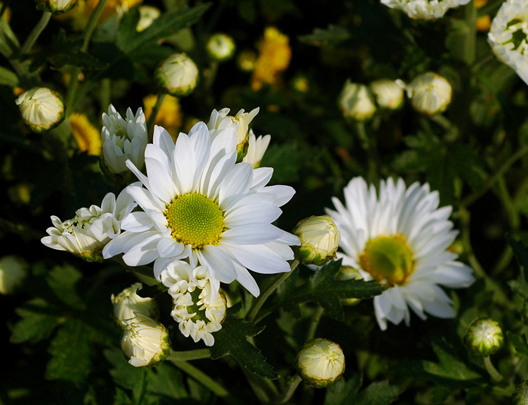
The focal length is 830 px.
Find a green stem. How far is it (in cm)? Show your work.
Position in the image: (269, 291)
Edges: (246, 318), (296, 260)
Span in the image = √((296 - 246)² + (318 - 260)²) = 77 px
Real span ≈ 2.0 cm
Distance = focal length × real span / span in the image = 830 × 2.0 / 77 = 21.6 cm
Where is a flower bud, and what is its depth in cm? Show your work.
Position in the image: (145, 341)
Edges: (132, 318), (156, 364)
Span in the image = √((156 - 132)² + (364 - 318)²) = 52 px
Real span ≈ 1.2 cm
Distance = focal length × real span / span in the image = 830 × 1.2 / 52 = 19.2 cm
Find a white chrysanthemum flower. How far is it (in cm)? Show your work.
Position in the image: (204, 210)
Edges: (127, 163), (298, 243)
Span in the image = √((298 - 127)² + (243 - 163)²) = 189 px
Real span ≈ 4.5 cm
Distance = focal length × real span / span in the image = 830 × 4.5 / 189 = 19.8 cm
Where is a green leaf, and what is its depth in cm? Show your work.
Position in the image: (331, 290)
Edges: (274, 302), (385, 286)
Span in the image = √((385 - 274)² + (302 - 286)²) = 112 px
Real span ≈ 3.0 cm
Distance = focal length × real span / span in the image = 830 × 3.0 / 112 = 22.2 cm
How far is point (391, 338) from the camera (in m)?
0.28
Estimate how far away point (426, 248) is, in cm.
26.9
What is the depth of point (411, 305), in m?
0.26
